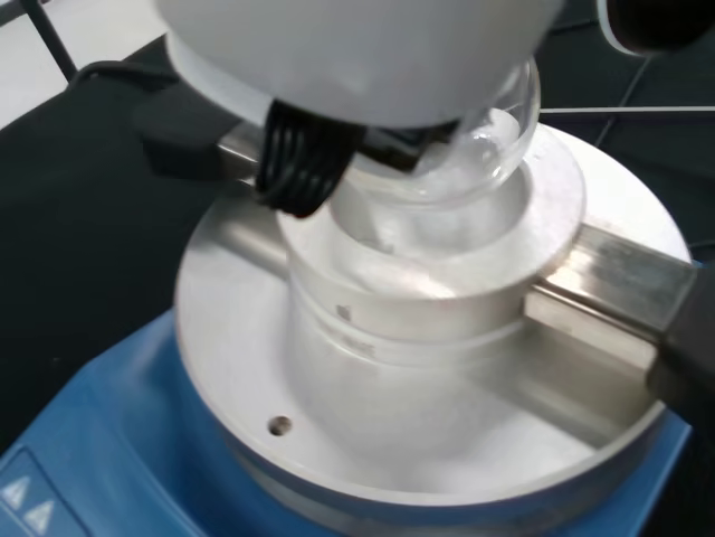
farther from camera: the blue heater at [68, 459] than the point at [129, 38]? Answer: no
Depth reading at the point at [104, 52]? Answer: ~1.899 m
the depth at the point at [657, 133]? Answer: ~0.365 m
